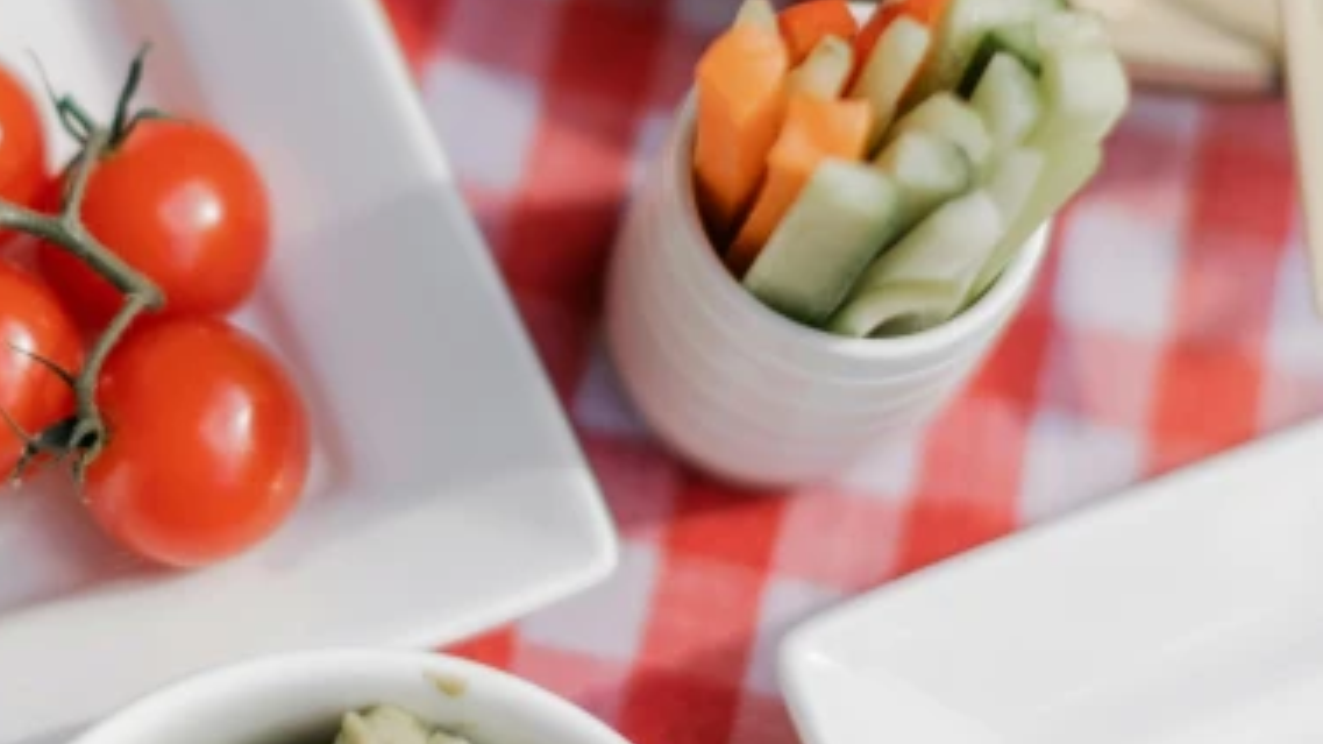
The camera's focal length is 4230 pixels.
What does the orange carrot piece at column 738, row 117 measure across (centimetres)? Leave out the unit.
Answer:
1.0
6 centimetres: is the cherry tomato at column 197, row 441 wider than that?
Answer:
No.
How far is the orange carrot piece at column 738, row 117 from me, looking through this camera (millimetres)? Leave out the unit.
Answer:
544
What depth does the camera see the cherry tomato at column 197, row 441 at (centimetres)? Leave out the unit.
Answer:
56.2
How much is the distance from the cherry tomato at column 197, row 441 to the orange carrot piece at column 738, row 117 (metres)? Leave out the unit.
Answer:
0.085
